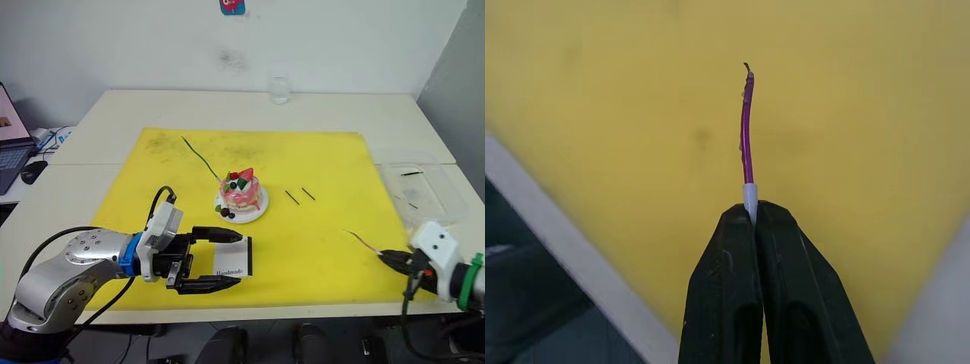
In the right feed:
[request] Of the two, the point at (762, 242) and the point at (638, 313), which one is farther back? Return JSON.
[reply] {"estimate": "point at (638, 313)"}
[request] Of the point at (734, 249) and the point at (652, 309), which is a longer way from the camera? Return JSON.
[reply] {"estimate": "point at (652, 309)"}
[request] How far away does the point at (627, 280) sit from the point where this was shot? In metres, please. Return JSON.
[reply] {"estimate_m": 0.131}
